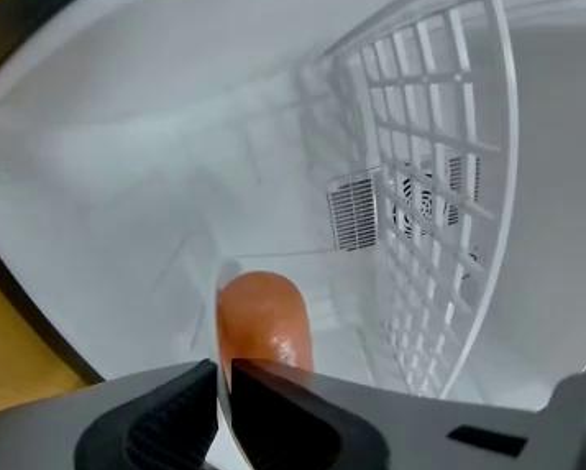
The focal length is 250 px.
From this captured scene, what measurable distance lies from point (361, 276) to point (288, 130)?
0.215 meters

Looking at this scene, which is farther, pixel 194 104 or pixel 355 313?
pixel 355 313

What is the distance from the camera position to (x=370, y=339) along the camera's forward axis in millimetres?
353

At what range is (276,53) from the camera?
0.651 feet

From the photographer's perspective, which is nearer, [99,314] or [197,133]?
[99,314]

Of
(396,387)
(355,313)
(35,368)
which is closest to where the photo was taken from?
(35,368)

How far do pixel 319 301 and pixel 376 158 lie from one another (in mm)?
205

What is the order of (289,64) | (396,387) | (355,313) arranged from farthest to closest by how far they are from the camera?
(355,313), (396,387), (289,64)

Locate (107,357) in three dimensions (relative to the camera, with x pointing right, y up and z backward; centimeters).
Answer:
(-9.4, -6.7, -9.8)

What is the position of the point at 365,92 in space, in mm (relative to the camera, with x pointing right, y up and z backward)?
(77, 140, -235)

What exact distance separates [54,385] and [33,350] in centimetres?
2.7

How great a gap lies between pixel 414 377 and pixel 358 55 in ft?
1.097

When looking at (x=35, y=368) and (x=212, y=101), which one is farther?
(x=212, y=101)

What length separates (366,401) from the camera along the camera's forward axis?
0.071 m

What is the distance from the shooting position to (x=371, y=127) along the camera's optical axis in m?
0.254

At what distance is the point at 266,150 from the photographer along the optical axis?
0.820 feet

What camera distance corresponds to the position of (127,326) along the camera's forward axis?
112 mm

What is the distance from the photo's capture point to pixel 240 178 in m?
0.259

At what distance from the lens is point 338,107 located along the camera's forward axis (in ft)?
0.788

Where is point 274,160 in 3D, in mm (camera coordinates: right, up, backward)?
(-17, 79, -256)

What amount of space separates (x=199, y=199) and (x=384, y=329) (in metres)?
0.316

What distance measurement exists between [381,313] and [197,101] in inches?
14.46

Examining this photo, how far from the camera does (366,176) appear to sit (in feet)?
0.918
